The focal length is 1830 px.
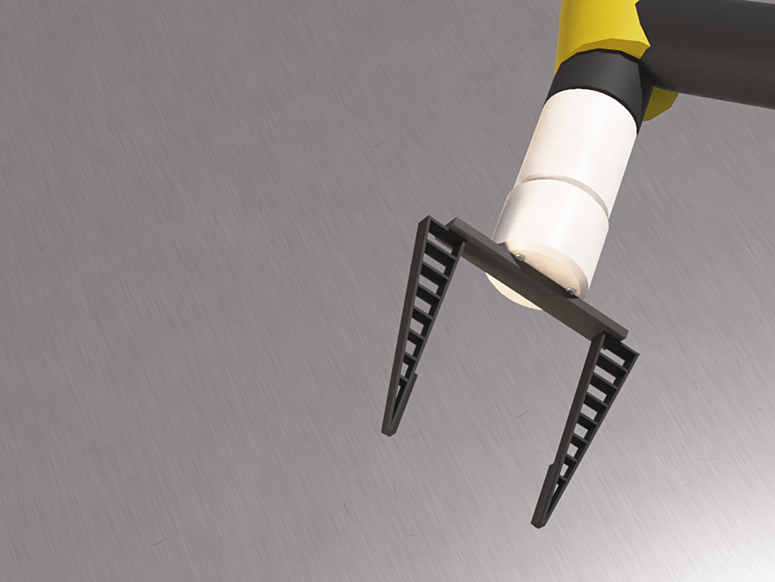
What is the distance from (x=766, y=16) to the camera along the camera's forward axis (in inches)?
38.78

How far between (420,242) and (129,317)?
1003mm

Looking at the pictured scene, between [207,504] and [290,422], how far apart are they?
0.121 meters

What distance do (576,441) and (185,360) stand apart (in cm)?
97.4

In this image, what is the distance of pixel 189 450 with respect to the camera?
1813mm

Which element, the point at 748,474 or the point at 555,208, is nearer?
the point at 555,208

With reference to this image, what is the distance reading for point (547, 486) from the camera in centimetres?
92.8

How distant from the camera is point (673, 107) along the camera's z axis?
208.6 cm

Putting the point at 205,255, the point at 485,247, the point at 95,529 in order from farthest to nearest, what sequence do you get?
the point at 205,255, the point at 95,529, the point at 485,247

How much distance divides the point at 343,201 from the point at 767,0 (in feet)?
1.935

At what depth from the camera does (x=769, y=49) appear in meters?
0.973

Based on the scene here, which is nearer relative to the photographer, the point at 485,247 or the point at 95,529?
the point at 485,247

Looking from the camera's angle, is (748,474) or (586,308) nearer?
(586,308)

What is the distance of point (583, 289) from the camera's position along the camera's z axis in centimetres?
97.1

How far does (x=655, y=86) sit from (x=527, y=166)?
0.350 feet

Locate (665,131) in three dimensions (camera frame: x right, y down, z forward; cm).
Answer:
(31.3, -17.9, 206.4)

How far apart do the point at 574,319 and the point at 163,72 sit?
121.0 centimetres

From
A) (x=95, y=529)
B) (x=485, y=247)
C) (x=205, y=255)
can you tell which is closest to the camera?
(x=485, y=247)

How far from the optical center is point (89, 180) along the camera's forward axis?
2012 mm

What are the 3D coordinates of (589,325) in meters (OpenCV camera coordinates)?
(0.108, 0.018, 0.982)

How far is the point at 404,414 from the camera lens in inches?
72.44

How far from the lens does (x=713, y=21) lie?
3.292ft

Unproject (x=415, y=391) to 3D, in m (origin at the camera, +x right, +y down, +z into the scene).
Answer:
(0.028, 0.102, 1.856)
